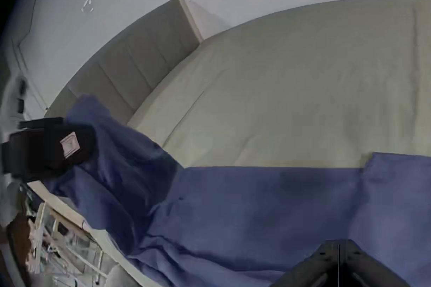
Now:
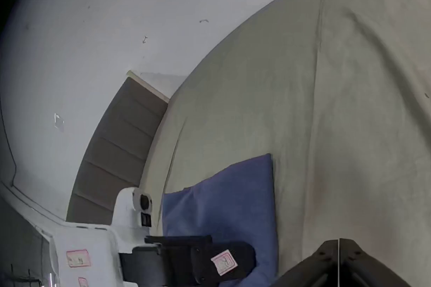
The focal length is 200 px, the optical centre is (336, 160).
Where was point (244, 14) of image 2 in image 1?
out of view
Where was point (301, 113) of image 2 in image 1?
[397, 141]
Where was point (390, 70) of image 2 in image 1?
out of view
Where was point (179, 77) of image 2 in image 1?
[223, 25]
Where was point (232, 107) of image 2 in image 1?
[299, 88]
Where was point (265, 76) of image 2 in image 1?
[348, 76]
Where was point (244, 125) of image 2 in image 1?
[315, 117]
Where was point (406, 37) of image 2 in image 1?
out of view
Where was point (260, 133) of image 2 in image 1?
[340, 138]
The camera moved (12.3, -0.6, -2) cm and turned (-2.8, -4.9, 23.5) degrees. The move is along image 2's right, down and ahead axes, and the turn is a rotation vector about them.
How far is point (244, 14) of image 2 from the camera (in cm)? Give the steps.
Match in image 1: out of view, so can't triangulate
Depth ≈ 78.5 cm
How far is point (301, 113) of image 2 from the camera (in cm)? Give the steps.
Match in image 1: (397, 141)
Lens distortion: small
Corrected for the turn = (397, 141) rotated by (2.8, 4.9, -23.5) degrees = (401, 103)
Parallax in x = 401 - 301 = 100 px
Pixels from centre = 401 - 336 = 65 px
Depth = (focal length * move right - pixels from centre * move ahead) / parallax = (200 * 12.3 - 65 * (-2)) / 100 = (2460 - (-130)) / 100 = 2590 / 100 = 25.9 cm
